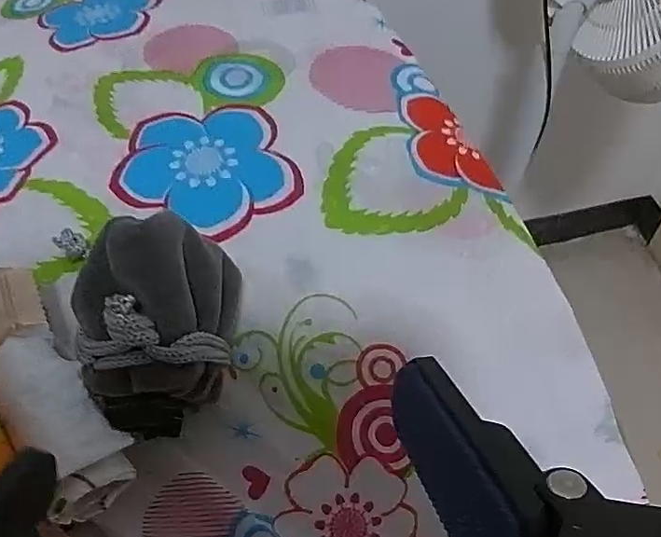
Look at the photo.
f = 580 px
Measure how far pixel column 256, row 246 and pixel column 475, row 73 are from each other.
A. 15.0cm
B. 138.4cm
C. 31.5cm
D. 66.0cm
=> D
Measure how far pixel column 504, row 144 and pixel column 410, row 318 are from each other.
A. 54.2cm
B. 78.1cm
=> B
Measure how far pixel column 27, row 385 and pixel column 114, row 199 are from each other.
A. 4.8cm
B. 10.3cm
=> B
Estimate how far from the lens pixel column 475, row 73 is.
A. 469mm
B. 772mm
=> B
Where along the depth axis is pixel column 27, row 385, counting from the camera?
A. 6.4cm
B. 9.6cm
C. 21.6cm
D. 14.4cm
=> D
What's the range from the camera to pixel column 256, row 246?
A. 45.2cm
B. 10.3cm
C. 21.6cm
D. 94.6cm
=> C
